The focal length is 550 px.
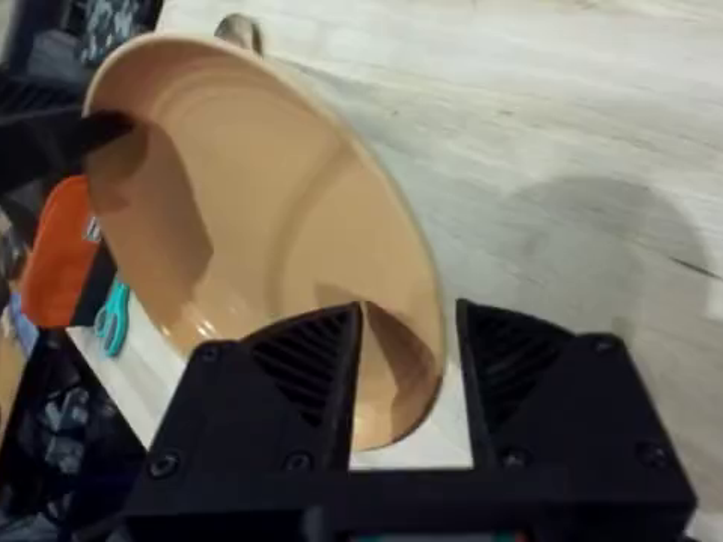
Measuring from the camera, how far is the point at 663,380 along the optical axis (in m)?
0.312

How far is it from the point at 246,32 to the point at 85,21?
1.584 metres

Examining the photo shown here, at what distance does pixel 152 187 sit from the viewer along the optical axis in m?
0.287

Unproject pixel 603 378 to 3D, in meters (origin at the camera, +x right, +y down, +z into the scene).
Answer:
(0.067, 0.030, 0.149)

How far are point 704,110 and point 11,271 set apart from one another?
1.600 metres

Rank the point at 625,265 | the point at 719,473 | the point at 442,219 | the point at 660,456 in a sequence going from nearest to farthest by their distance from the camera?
the point at 660,456
the point at 719,473
the point at 625,265
the point at 442,219

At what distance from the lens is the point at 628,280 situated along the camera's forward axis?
0.331 metres

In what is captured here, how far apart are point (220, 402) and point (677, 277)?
27.9 centimetres

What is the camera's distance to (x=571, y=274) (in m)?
0.357

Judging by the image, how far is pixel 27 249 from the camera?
4.651ft

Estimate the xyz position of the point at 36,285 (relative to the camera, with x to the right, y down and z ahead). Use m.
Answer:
(-0.445, 0.019, 0.791)

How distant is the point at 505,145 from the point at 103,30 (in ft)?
5.965

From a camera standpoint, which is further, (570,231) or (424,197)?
(424,197)

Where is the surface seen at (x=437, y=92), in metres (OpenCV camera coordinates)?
(0.063, -0.149, 0.453)

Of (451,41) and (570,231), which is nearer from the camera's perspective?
(570,231)

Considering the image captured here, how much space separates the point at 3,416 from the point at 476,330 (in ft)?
5.359

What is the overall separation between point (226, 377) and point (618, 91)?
1.041 feet

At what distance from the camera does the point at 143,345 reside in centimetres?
74.5

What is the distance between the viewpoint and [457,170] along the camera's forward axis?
0.429 m

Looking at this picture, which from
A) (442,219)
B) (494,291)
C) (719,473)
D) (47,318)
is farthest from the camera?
(47,318)

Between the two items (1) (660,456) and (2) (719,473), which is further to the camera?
(2) (719,473)

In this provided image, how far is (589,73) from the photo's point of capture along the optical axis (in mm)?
363

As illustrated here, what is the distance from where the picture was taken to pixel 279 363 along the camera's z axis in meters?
0.167
